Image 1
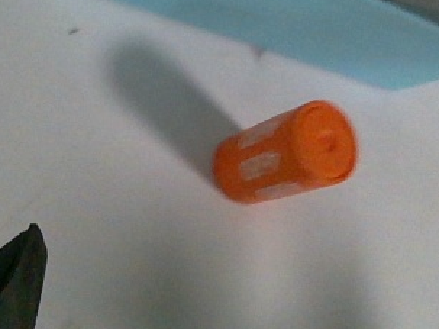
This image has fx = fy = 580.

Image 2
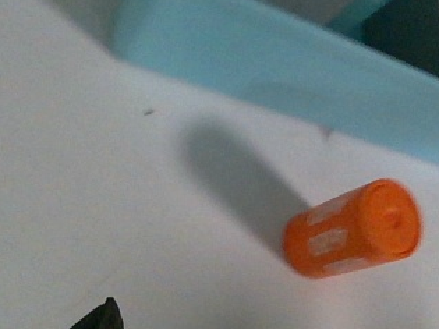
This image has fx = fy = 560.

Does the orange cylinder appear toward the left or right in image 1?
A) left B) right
B)
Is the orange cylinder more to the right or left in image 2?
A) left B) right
B)
